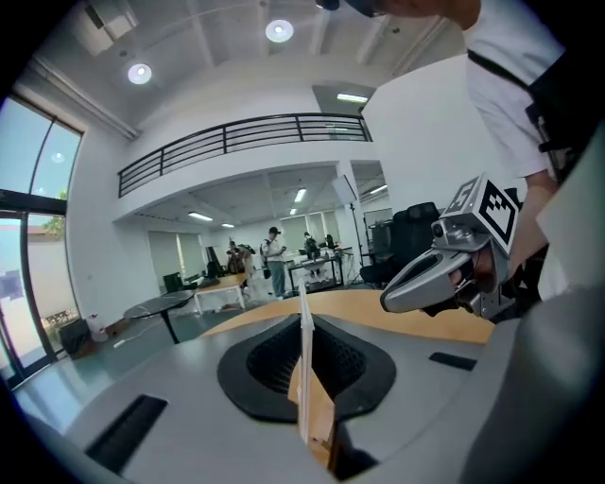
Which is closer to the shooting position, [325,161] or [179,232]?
[325,161]

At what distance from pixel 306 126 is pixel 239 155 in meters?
1.455

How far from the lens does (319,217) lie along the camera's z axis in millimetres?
5994

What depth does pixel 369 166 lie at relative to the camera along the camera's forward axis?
292.2 centimetres

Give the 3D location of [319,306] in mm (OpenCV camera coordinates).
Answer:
(82, 249, 580)

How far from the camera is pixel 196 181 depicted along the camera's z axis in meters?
1.978

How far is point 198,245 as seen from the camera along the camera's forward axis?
5678mm

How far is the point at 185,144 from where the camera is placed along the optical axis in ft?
6.612

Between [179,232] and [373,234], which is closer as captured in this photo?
[373,234]

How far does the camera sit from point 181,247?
14.387 feet

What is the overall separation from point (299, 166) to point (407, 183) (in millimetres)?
1877

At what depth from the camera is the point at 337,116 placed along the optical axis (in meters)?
2.361

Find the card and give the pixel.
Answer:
(305, 364)

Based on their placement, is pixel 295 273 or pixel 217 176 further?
pixel 295 273

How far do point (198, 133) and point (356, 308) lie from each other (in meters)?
3.625

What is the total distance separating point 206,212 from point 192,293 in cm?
359.4

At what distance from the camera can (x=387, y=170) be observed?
227.0 centimetres

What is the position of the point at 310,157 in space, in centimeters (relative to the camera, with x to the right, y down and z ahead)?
(16.8, -155.8, 220.5)
